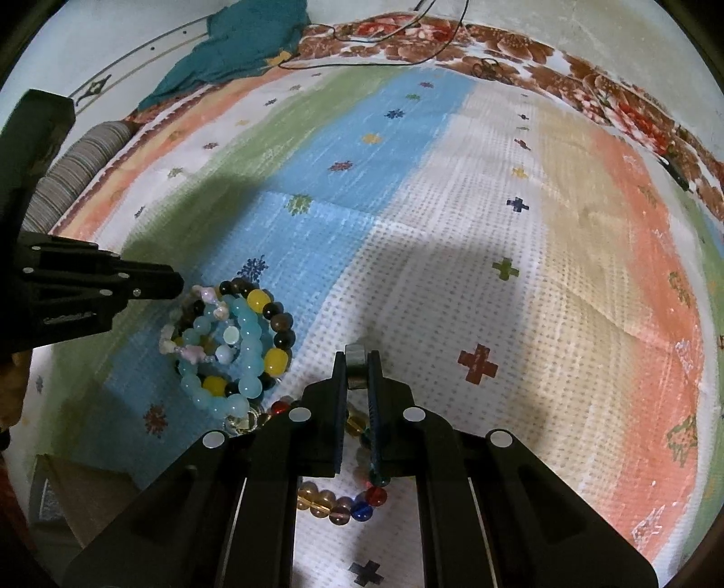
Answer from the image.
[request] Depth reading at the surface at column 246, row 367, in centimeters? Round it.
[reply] 12 centimeters
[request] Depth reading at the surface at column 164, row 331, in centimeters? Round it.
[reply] 14 centimeters
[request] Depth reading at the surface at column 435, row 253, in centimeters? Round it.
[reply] 15 centimeters
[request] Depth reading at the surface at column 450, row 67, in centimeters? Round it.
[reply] 36 centimeters
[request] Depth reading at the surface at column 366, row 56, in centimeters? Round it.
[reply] 41 centimeters
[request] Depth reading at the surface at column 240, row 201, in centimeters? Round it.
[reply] 20 centimeters
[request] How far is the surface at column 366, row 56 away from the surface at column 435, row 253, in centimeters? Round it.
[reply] 53 centimeters
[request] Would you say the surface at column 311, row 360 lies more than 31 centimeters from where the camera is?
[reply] no
